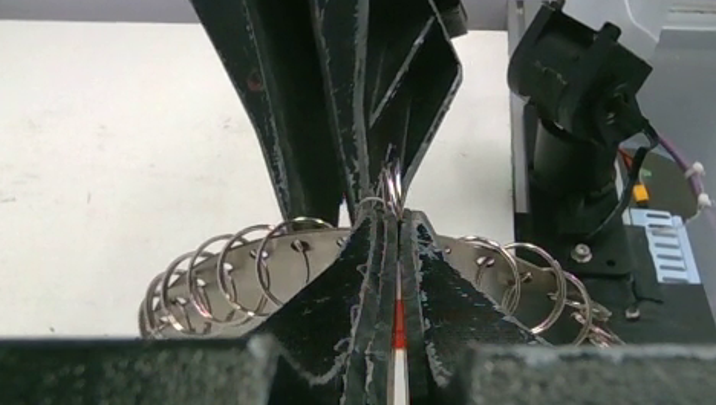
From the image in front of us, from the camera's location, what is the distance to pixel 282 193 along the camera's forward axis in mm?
184

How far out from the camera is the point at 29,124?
642 mm

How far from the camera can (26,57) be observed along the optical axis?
731 mm

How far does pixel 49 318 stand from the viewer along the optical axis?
475 mm

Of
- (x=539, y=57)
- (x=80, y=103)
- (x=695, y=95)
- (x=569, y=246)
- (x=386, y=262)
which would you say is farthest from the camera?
(x=80, y=103)

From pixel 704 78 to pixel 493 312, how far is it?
0.638 metres

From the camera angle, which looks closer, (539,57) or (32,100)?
(539,57)

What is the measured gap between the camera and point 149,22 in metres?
0.816

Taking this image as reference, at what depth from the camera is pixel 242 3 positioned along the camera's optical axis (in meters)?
0.176

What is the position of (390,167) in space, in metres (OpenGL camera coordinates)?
(0.009, 0.010, -0.185)

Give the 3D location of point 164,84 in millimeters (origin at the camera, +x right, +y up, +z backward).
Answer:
(-193, 119, -671)

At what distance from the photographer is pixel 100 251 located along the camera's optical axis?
51.6 centimetres

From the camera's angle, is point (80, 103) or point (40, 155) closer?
point (40, 155)

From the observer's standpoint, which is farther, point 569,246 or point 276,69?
point 569,246

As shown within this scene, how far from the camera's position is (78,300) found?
48.4cm

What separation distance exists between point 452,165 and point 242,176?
0.578 feet

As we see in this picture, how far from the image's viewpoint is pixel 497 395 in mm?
33

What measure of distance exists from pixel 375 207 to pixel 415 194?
1.283 ft

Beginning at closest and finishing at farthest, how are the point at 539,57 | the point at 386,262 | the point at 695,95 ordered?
the point at 386,262 → the point at 539,57 → the point at 695,95

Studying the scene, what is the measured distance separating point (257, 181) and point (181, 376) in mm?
531

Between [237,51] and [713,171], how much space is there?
47.8 centimetres

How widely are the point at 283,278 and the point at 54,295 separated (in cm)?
37.6

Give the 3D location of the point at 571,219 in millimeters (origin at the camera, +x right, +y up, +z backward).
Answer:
(159, -12, -485)
